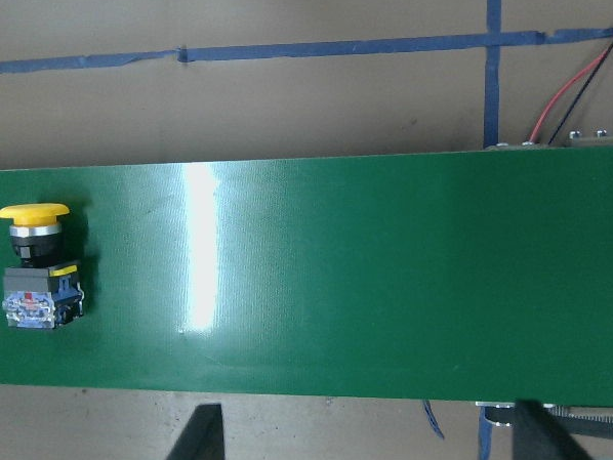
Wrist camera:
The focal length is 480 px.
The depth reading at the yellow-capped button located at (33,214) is 304 millimetres.
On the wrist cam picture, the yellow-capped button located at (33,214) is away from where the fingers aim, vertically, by 58 millimetres up.
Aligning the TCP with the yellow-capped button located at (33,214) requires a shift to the left.
